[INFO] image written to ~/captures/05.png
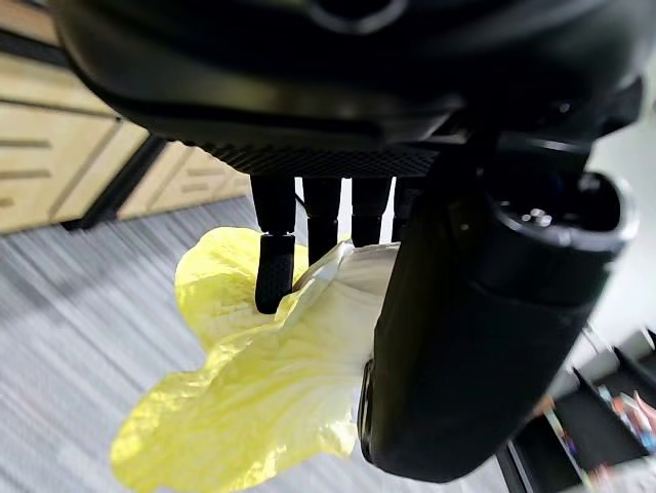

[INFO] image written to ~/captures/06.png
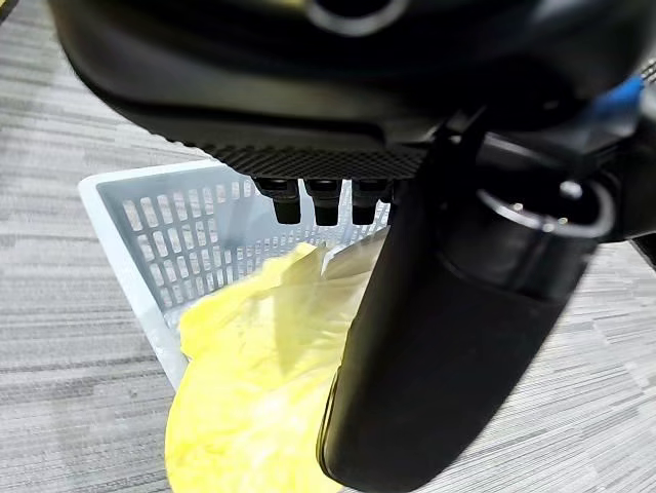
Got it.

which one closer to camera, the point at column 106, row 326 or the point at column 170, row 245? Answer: The point at column 170, row 245
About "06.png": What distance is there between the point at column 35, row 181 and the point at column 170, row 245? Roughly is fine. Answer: 70 centimeters
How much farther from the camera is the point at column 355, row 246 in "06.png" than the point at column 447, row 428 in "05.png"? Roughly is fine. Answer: 9 centimeters
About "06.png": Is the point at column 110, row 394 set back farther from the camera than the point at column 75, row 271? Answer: No
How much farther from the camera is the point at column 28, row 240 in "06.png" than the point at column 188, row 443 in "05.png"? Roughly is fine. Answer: 52 centimeters
